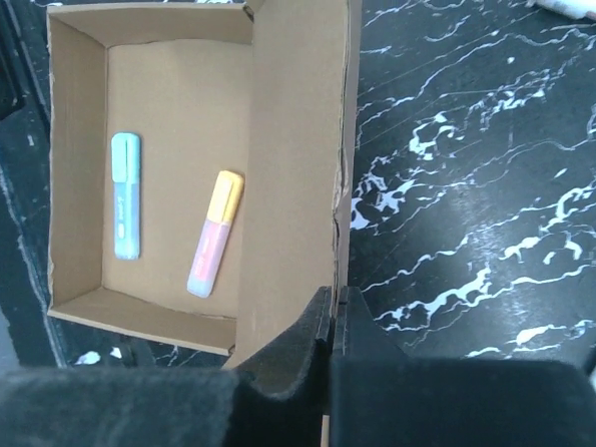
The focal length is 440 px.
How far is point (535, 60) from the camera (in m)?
0.35
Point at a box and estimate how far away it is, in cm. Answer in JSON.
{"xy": [222, 79], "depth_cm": 35.0}
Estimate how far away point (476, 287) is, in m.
0.36
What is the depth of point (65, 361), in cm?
44.9
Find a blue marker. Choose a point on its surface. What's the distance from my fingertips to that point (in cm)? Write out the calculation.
Where the fingertips would meet: at (337, 296), depth ≈ 14.9 cm
Blue marker: at (124, 140), depth ≈ 35.7 cm
Ahead = object depth - fingertip depth = 35.7 - 14.9 = 20.8 cm
Right of the fingertips ≈ -18.8 cm
Down from the fingertips ≈ -10.4 cm
Total distance = sqrt(ahead^2 + right^2 + down^2) = sqrt(20.8^2 + (-18.8)^2 + (-10.4)^2) = 29.9 cm
